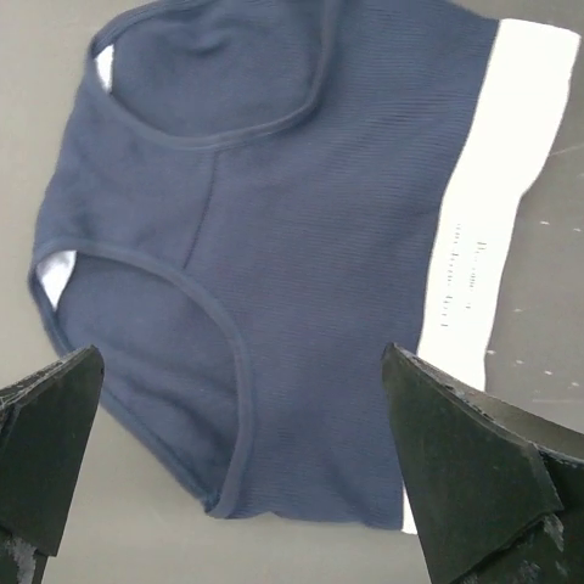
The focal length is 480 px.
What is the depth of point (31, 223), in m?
0.260
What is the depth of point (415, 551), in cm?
24.4
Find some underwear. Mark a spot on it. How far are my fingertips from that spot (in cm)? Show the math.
Where the fingertips would meet: pixel (240, 360), depth ≈ 14.9 cm
Underwear: pixel (290, 231), depth ≈ 25.1 cm
Ahead = object depth − fingertip depth = 25.1 − 14.9 = 10.2 cm
Right of the fingertips ≈ 2.3 cm
Down from the fingertips ≈ -5.4 cm
Total distance = √(ahead² + right² + down²) = √(10.2² + 2.3² + (-5.4)²) = 11.8 cm
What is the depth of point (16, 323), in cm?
25.8
